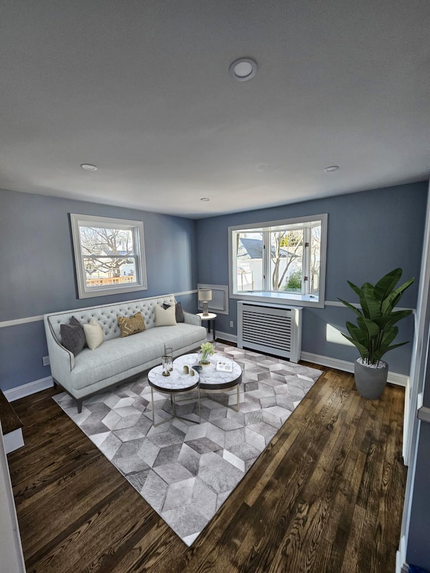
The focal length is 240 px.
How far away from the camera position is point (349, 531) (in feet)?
4.84

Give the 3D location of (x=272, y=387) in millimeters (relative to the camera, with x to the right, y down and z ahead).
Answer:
(738, 1294, 3043)

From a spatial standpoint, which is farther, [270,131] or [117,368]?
[117,368]

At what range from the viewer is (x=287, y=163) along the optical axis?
84.5 inches

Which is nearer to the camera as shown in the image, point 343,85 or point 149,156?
point 343,85

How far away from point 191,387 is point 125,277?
97.9 inches

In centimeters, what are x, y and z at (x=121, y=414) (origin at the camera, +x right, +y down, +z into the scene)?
(-101, 139, 256)

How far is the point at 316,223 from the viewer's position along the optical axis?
3.73m

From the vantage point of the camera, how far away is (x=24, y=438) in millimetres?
2273

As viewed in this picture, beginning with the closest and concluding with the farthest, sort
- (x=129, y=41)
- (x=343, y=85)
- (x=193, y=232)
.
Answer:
(x=129, y=41), (x=343, y=85), (x=193, y=232)

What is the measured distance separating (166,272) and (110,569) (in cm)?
379

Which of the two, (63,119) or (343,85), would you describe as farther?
(63,119)

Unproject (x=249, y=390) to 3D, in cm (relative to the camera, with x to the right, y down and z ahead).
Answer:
(43, 131, 297)

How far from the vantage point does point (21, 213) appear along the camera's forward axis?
2.88 meters

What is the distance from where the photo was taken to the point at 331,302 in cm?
350

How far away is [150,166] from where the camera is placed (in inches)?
85.7

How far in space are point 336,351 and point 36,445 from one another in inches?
147

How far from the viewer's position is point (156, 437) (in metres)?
2.23

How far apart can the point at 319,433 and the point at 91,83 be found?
121 inches

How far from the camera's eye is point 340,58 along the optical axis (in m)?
1.00

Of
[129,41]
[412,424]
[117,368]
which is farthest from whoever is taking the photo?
[117,368]

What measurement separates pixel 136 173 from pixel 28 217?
167 cm

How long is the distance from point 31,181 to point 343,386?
14.4 ft
